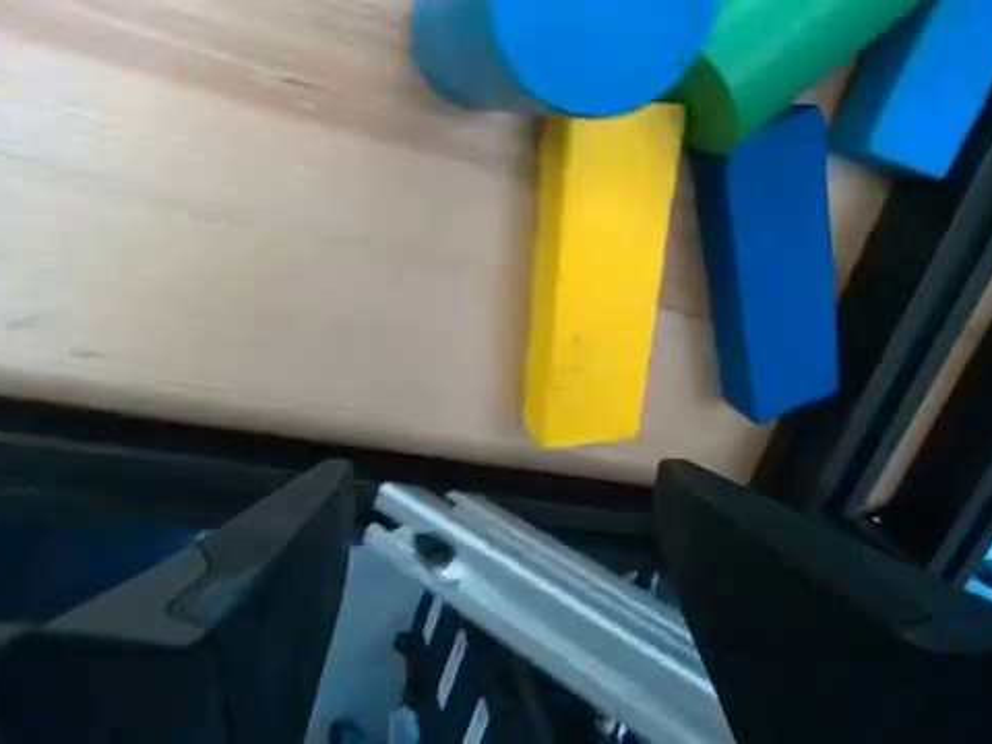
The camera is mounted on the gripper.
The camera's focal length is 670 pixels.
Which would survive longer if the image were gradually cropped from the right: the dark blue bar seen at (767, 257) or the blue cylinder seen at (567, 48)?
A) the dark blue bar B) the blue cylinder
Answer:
B)
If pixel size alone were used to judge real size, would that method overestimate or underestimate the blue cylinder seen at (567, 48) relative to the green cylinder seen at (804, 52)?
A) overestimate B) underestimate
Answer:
A)
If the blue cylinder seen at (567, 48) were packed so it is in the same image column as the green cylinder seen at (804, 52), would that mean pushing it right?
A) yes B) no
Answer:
A)
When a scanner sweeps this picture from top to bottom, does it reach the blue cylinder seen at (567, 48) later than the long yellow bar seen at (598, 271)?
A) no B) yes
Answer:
A)
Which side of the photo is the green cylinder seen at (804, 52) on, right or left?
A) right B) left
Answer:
A)
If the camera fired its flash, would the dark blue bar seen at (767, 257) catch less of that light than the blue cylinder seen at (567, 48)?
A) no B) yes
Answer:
B)
